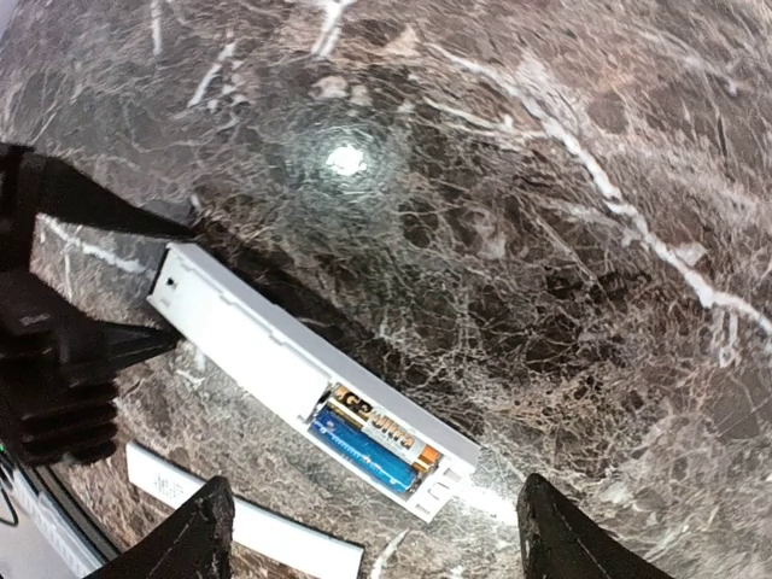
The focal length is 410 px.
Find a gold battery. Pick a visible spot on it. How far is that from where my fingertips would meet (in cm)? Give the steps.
Where the fingertips would meet: at (376, 499), depth ≈ 9.4 cm
Gold battery: at (346, 404), depth ≈ 13.9 cm
Forward = object depth - fingertip depth = 13.9 - 9.4 = 4.5 cm
Right of the fingertips ≈ -1.0 cm
Down from the fingertips ≈ -1.2 cm
Distance = sqrt(forward^2 + right^2 + down^2) = sqrt(4.5^2 + (-1.0)^2 + (-1.2)^2) = 4.8 cm
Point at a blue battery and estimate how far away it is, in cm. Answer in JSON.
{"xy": [355, 445], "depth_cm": 13.8}
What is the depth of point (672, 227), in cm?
12.1
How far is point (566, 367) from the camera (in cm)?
13.6
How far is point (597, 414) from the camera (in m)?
0.13
